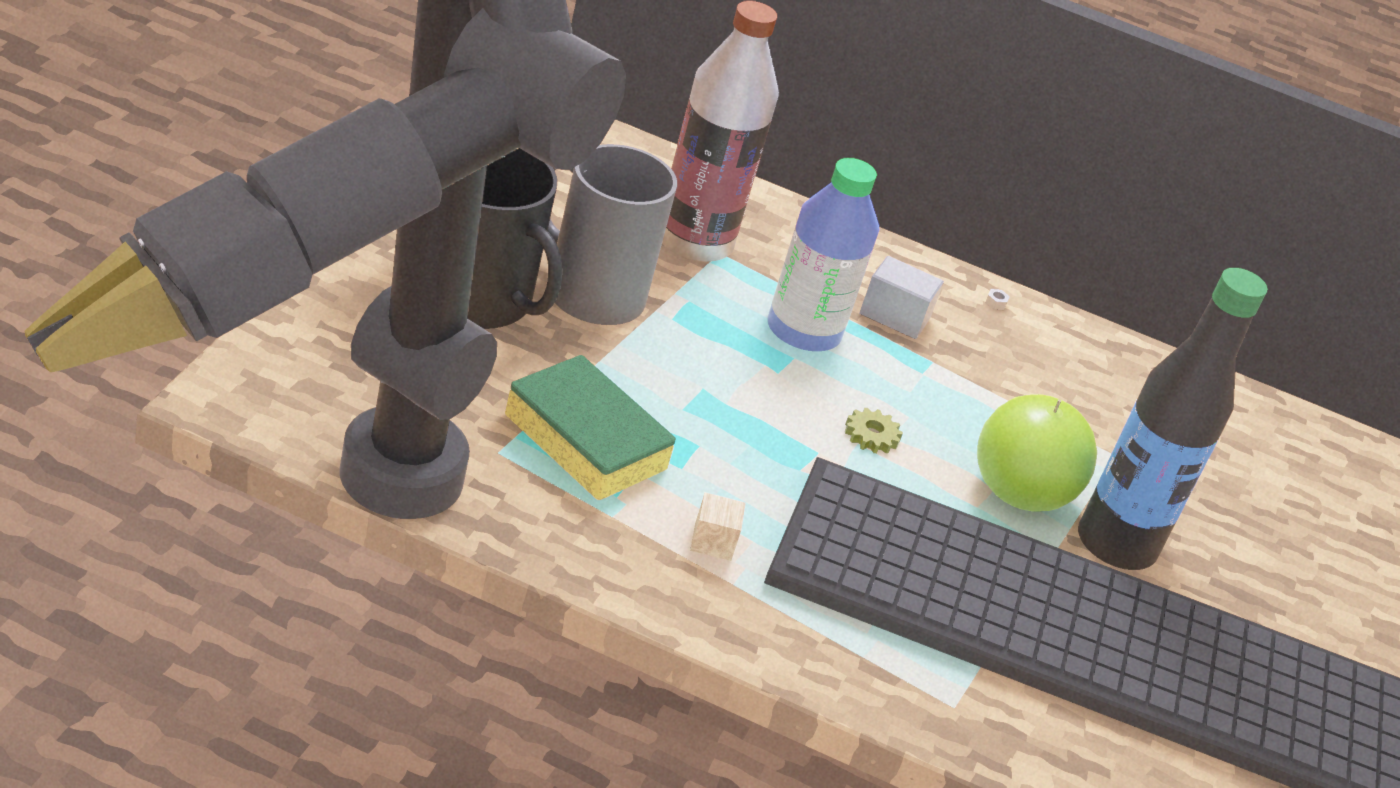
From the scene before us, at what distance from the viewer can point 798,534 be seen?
1345 mm

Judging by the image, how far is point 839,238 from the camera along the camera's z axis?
4.806 feet

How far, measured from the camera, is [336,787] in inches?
77.84

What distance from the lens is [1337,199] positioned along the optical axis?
68.56 inches

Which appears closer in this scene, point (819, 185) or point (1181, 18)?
point (819, 185)

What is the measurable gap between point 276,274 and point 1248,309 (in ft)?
2.143

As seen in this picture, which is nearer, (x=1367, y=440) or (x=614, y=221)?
(x=614, y=221)

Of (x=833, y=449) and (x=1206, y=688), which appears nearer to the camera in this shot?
(x=1206, y=688)

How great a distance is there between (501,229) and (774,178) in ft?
1.880

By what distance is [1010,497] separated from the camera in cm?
141.1

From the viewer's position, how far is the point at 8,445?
2232 mm

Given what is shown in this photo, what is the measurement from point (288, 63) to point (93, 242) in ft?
1.745

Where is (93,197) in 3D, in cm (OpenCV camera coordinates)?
(-77.8, -25.2, 260.5)

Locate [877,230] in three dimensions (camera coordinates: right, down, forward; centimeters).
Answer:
(13.0, -11.9, 148.5)

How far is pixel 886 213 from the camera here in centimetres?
190.8

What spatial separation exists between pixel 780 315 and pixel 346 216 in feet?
2.035

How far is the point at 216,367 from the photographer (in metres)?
1.363

